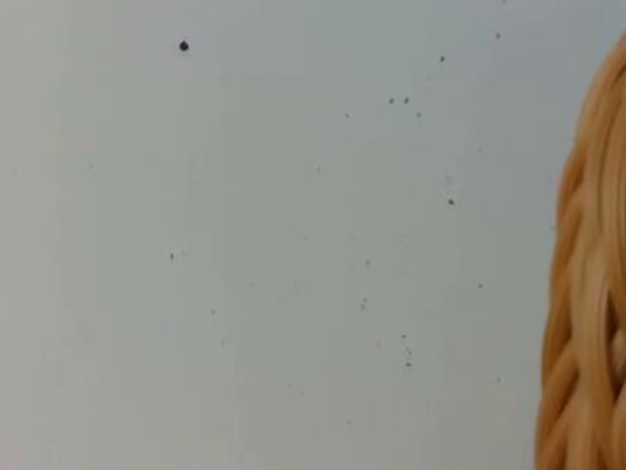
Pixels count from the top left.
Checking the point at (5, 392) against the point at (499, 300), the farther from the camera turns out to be the point at (499, 300).
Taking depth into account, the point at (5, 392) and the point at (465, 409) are 12.4 cm apart.
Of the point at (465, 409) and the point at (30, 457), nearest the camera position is the point at (30, 457).
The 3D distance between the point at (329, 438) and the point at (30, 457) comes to 7.7 cm.
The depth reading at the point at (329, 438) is 26.2 cm.
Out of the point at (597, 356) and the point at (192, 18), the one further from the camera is the point at (192, 18).
